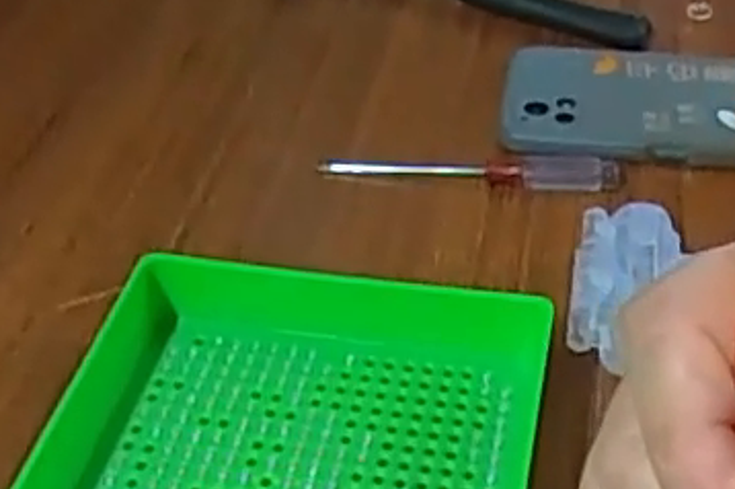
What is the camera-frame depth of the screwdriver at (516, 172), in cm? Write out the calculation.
Edge pixels: (324, 174), (620, 174)
Real span parallel to the image plane: about 13.1 cm
Span in the image = 620 - 324 = 296 px
Focal length: about 1140 px
Depth = focal length * real span / span in the image = 1140 * 13.1 / 296 = 50.5 cm
